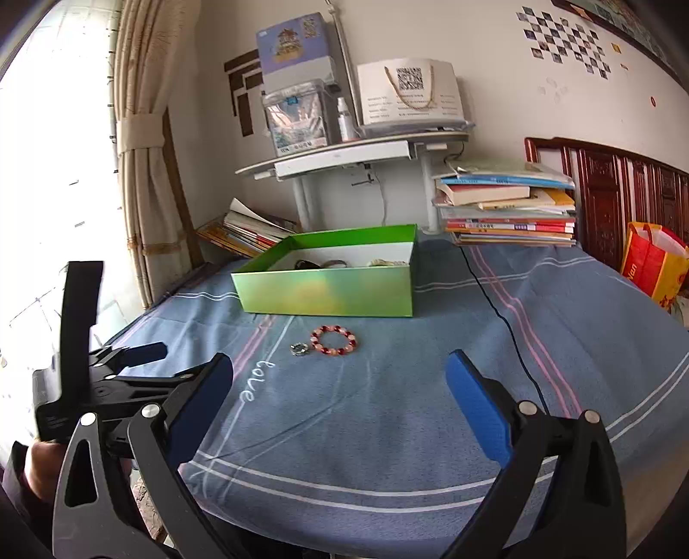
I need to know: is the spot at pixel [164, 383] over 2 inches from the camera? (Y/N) Y
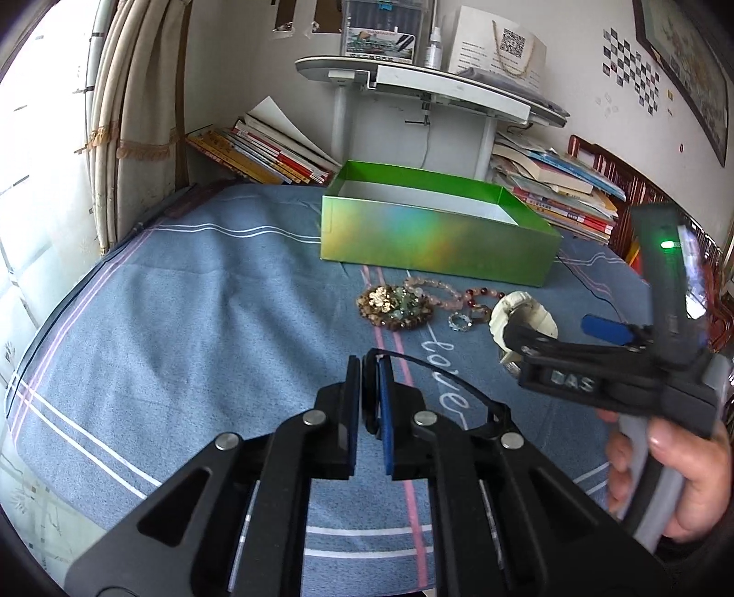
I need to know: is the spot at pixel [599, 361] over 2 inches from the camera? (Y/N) Y
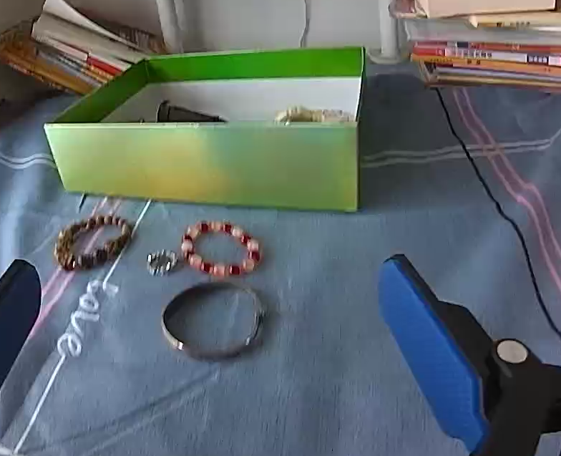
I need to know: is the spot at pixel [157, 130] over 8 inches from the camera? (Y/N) Y
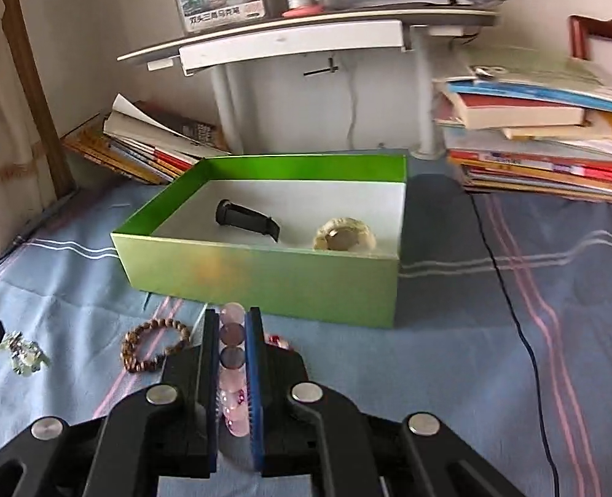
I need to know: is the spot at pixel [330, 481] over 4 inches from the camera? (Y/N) N
